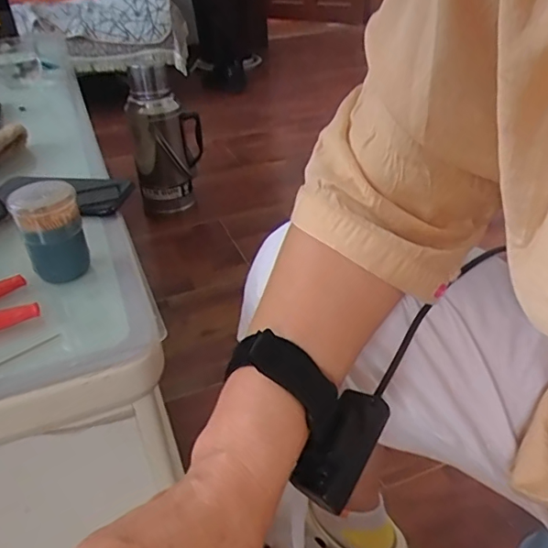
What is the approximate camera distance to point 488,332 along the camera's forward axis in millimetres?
379

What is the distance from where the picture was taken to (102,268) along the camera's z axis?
1.459 ft

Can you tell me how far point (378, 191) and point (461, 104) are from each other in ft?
0.236

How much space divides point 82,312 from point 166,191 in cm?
105.5

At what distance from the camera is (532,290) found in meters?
0.276

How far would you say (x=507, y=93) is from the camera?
0.743 ft

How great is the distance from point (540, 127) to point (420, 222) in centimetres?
9.4

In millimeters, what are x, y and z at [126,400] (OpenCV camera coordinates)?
(-109, 94, 379)

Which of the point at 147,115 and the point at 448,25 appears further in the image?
the point at 147,115

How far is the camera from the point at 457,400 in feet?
1.281

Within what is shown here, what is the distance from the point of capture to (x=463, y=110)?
25.4cm

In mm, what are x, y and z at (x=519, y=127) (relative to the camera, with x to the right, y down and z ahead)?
(112, -67, 235)

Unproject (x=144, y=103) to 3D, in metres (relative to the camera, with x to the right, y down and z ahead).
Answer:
(-0.324, -0.426, 1.283)

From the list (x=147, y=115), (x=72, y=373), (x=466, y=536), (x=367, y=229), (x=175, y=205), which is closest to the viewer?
(x=367, y=229)

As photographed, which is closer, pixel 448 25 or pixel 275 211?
pixel 448 25

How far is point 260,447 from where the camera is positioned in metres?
0.259

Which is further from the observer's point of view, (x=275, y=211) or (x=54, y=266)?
(x=275, y=211)

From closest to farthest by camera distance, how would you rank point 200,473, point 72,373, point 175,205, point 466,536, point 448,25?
point 448,25, point 200,473, point 72,373, point 466,536, point 175,205

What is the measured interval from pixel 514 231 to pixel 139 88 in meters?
1.156

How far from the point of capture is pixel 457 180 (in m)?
0.295

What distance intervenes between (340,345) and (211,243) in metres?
1.168

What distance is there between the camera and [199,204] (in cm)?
148.2

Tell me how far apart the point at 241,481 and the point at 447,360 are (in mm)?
203
